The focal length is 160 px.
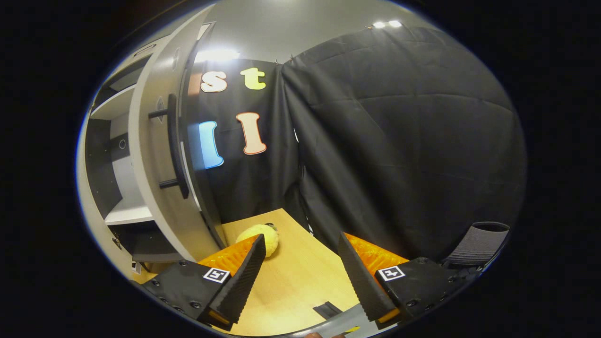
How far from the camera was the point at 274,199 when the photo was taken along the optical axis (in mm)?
1027

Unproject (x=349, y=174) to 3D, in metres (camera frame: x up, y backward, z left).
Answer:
(-0.034, -0.771, -0.261)

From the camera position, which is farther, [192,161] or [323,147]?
[323,147]

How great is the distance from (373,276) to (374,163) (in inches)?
25.13

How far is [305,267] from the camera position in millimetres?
458

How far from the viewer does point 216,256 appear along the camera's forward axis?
0.277 ft

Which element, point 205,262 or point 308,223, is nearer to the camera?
point 205,262

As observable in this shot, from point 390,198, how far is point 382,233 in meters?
0.231

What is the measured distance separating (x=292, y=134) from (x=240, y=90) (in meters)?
0.531

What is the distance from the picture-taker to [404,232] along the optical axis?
52.4 cm

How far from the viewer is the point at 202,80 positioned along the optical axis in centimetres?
63.7

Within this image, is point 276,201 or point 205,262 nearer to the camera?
point 205,262

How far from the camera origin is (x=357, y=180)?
73.6cm

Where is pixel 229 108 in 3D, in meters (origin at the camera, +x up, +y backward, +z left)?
(0.434, -0.794, 0.442)

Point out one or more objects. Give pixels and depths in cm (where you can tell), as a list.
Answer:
- dark bar handle [173, 144]
- dark ribbed bin [479, 242]
- table [290, 282]: 38.1 cm

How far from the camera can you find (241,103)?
2.801 feet

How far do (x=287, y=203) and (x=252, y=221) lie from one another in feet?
1.048

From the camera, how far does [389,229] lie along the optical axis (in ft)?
1.957
